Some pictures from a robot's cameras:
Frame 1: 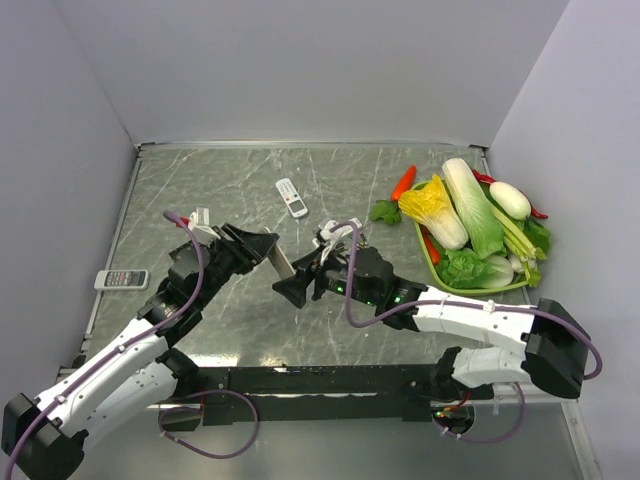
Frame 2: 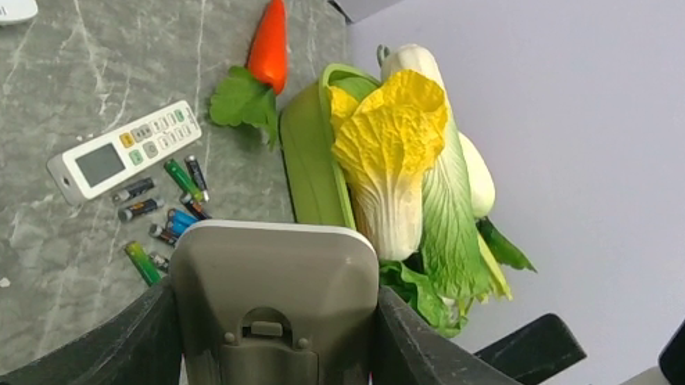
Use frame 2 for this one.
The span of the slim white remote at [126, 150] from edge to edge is 35 millimetres.
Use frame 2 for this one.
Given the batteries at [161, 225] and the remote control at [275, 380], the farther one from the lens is the batteries.
